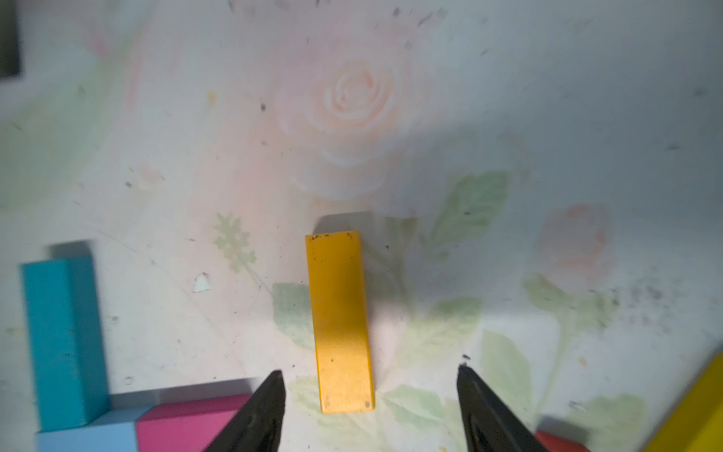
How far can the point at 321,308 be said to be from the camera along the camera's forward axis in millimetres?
136

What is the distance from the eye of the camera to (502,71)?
0.146 meters

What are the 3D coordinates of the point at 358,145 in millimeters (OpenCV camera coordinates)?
(-1, -47, 151)

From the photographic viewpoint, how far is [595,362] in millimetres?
143

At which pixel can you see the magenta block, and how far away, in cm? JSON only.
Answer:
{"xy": [187, 422], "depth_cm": 14.1}

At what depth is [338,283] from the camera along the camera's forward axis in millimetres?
136

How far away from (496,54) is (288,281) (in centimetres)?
17.4

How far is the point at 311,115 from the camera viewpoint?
0.503 feet

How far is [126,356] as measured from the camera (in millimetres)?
157

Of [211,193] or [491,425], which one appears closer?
[491,425]

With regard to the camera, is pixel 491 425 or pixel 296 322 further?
pixel 296 322

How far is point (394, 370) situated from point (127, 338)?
0.545 feet

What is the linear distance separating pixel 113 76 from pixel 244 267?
0.143 m

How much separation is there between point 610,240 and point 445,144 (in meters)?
0.106

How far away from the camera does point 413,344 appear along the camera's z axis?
0.487ft

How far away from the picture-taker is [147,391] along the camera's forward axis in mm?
156

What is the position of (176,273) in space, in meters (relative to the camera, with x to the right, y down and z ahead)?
(-0.115, 0.025, 0.157)
